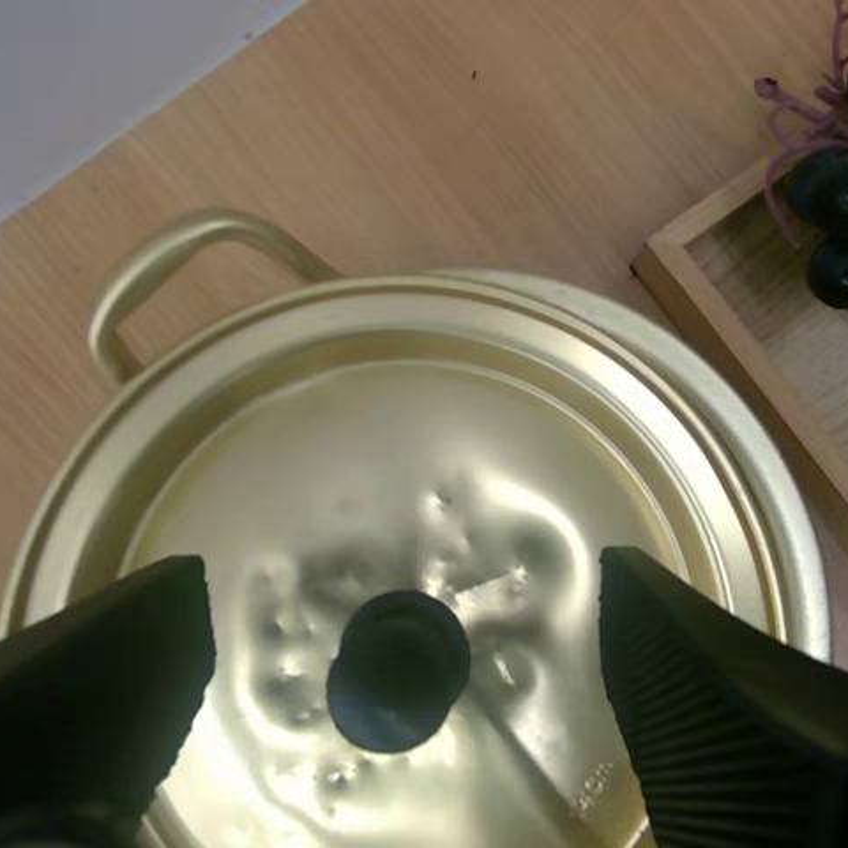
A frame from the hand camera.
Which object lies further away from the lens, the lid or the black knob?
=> lid
